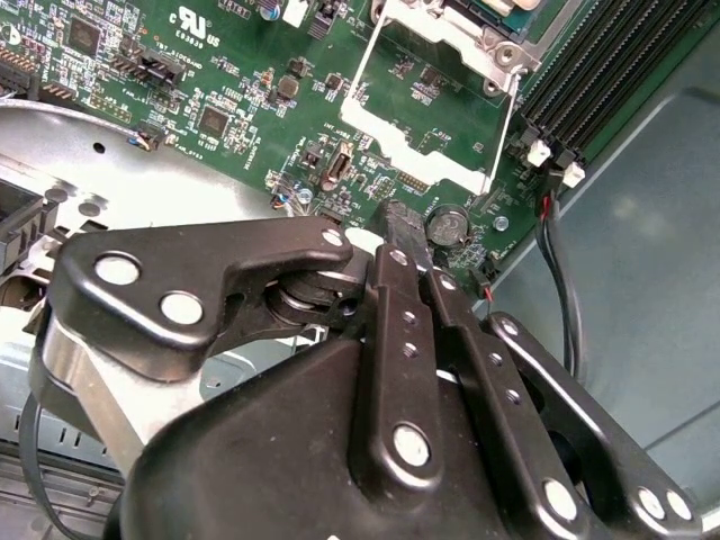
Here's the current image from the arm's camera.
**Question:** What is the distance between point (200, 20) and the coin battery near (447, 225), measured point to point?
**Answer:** Close to 14.1 cm.

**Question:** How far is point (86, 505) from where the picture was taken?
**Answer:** Somewhere near 20.9 cm.

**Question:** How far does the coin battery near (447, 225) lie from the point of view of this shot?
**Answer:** 22.3 cm or so.

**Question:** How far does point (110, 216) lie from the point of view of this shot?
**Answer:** It's 24.0 cm away.

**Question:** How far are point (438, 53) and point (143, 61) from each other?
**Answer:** Roughly 11.9 cm.

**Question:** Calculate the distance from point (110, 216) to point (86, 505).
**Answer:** Roughly 14.4 cm in a straight line.

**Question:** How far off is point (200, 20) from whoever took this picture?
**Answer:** Looks like 17.6 cm.

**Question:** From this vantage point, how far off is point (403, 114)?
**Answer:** About 19.7 cm from the camera.

